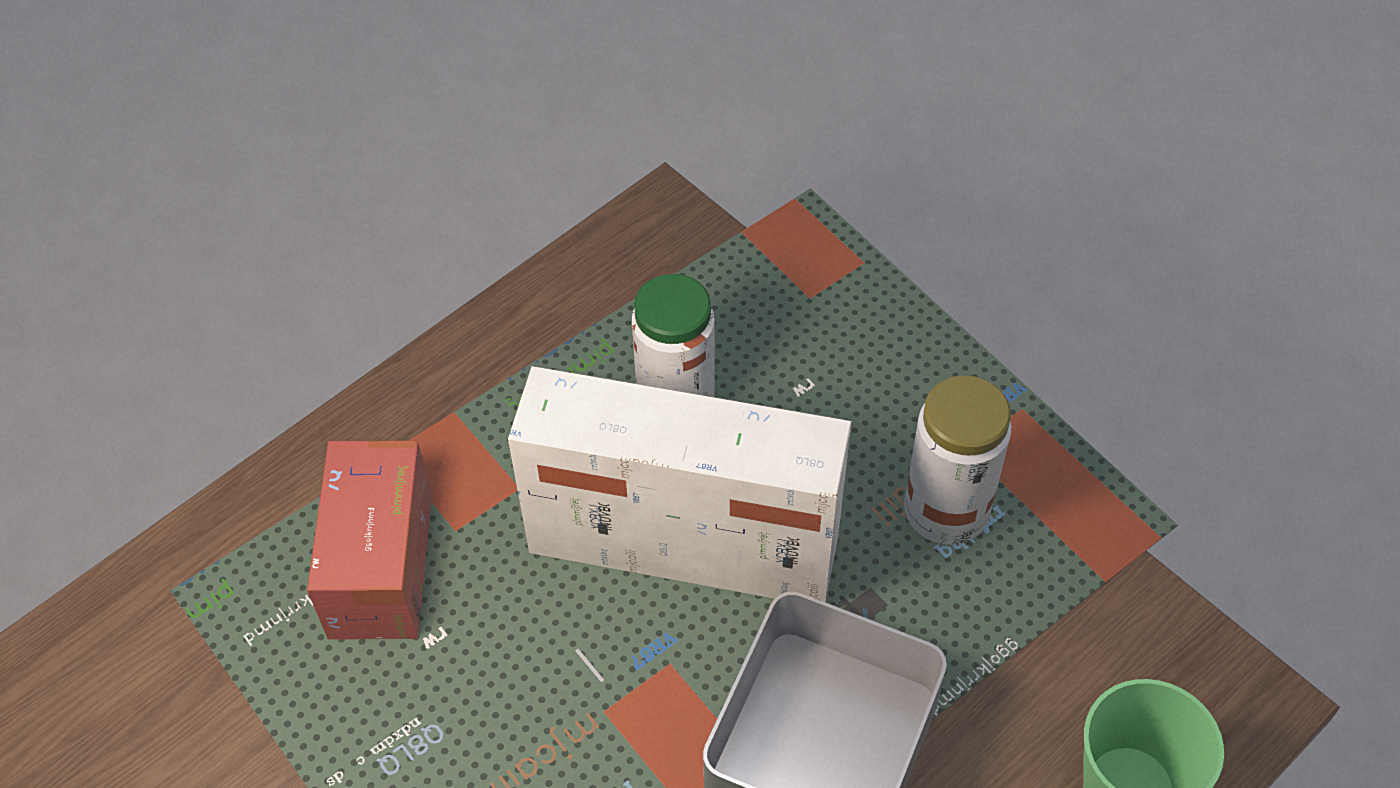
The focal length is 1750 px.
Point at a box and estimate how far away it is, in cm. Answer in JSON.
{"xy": [371, 540], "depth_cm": 121.9}
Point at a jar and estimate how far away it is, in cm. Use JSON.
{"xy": [957, 459], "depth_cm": 120.1}
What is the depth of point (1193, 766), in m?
1.16
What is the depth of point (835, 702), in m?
1.23
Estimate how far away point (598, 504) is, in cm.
121.6
